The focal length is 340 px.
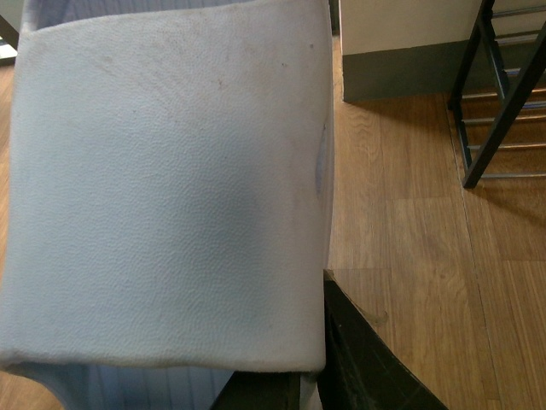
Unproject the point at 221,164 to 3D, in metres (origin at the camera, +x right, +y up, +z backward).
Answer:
(-0.009, 0.008, -0.063)

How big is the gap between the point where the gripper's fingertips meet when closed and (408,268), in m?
0.554

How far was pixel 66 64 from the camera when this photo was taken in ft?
0.224

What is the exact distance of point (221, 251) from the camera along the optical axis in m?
0.061

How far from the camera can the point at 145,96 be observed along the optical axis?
6.4 cm

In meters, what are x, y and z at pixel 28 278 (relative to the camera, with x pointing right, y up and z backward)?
(-0.046, -0.013, -0.064)

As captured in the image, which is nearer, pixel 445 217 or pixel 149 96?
pixel 149 96

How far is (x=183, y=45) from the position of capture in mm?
66

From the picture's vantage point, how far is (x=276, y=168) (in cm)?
6.7

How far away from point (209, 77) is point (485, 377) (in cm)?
63.7

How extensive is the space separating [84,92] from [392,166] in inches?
26.99

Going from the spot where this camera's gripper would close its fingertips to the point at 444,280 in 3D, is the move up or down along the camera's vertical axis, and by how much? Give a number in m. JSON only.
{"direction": "down", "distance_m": 0.100}

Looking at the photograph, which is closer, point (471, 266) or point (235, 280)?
point (235, 280)

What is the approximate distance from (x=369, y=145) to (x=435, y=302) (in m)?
0.338

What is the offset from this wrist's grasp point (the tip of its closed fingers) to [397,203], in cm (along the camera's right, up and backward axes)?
(23.1, 3.3, -55.0)

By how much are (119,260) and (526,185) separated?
74.5cm

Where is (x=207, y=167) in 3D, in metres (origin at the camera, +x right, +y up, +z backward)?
(-0.012, 0.008, -0.062)

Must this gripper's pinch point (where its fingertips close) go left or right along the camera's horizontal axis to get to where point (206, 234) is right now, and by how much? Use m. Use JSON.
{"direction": "left", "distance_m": 0.021}

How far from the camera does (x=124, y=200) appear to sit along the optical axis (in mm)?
61

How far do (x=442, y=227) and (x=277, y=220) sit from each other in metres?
0.630

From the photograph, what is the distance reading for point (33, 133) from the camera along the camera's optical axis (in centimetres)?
6.8

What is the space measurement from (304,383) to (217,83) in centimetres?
6.0

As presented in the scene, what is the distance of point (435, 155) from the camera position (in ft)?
2.224

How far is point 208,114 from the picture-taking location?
64 mm

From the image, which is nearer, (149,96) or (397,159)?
(149,96)
